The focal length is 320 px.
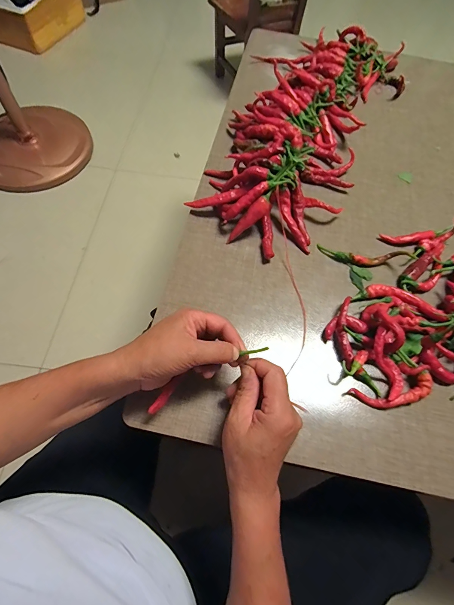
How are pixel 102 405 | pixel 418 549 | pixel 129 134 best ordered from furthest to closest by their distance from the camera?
pixel 129 134, pixel 418 549, pixel 102 405

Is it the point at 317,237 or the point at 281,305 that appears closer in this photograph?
the point at 281,305

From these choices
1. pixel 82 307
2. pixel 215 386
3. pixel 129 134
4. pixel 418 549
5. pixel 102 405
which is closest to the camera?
pixel 102 405

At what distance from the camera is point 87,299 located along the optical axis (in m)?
1.037

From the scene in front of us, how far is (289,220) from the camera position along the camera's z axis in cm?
45.2

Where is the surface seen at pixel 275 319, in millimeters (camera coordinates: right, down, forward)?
(61, 22, 403)

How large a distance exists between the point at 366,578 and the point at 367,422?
0.726 ft

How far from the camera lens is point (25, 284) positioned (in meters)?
1.135

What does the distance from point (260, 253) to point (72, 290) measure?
81.4cm

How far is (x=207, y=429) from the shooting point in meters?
0.337

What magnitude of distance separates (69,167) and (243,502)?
1.334m

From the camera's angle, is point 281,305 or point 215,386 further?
point 281,305

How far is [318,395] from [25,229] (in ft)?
4.183

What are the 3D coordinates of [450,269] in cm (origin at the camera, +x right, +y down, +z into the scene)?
(31.0, -4.6, 44.5)

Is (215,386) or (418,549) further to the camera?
(418,549)

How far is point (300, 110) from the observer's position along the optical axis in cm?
51.4

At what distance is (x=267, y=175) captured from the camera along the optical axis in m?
0.434

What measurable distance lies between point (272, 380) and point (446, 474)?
0.722 feet

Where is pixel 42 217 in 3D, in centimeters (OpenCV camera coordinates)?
(-71.4, -32.9, 123.9)

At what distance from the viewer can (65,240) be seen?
1.201 m

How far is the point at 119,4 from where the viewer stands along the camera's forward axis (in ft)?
6.498

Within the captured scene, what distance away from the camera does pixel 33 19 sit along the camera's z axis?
1555mm

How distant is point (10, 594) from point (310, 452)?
259 millimetres
